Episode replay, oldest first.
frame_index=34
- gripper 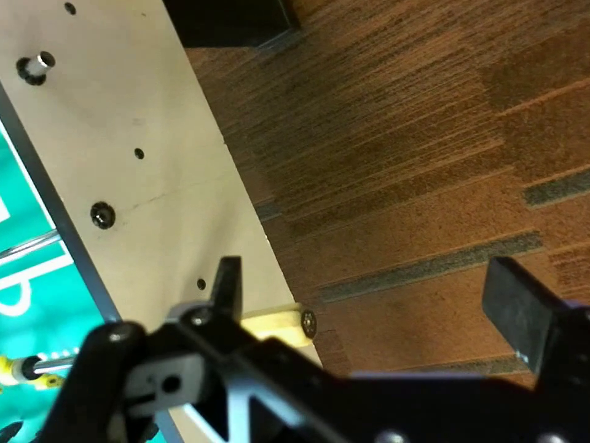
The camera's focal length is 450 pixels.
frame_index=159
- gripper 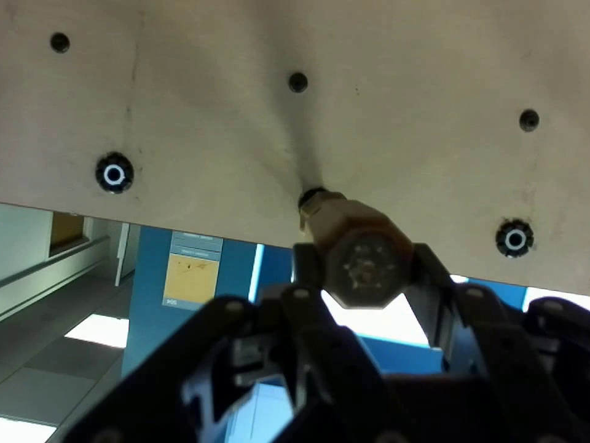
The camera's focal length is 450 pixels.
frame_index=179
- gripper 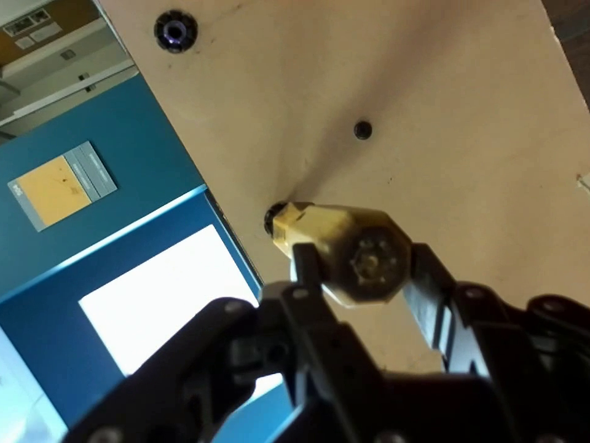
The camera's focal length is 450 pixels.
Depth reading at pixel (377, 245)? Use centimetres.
15.3 centimetres.
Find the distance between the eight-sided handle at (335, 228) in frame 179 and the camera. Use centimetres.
15.9 centimetres.
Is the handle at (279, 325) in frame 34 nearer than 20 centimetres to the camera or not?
No.
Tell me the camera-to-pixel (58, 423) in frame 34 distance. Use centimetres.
8.0 centimetres.
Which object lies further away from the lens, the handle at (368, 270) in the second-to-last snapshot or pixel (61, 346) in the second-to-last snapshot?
Pixel (61, 346) in the second-to-last snapshot.
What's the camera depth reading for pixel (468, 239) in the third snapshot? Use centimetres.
35.2 centimetres.
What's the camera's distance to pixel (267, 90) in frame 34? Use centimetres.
140.1 centimetres.
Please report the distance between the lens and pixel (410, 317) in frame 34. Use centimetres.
147.7 centimetres.
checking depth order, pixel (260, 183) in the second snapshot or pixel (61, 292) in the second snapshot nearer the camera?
Pixel (260, 183) in the second snapshot.
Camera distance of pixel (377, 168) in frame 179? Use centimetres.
33.4 centimetres.
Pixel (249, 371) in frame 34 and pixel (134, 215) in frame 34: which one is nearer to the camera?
Pixel (249, 371) in frame 34.
